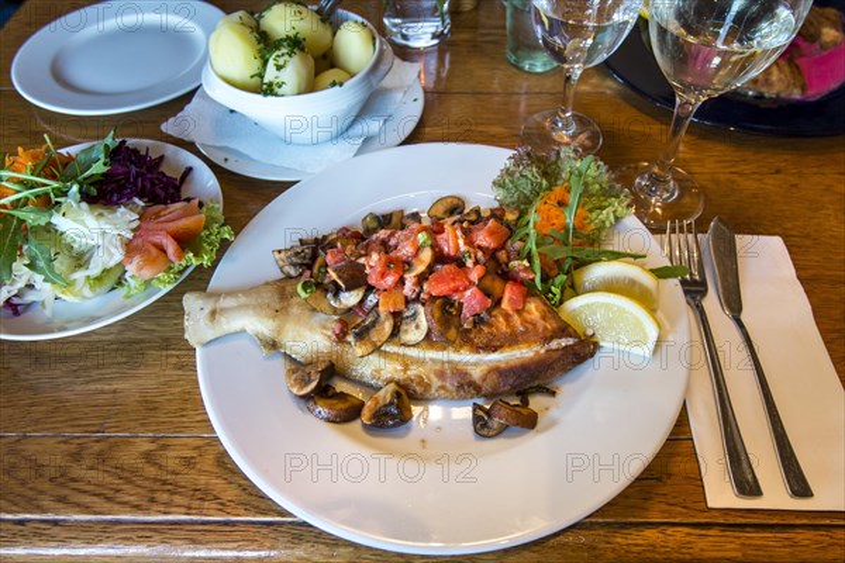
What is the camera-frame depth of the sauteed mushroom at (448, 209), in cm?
53.3
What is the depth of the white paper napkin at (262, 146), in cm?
59.2
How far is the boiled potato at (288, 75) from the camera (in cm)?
53.4
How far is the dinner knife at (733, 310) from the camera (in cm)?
48.2
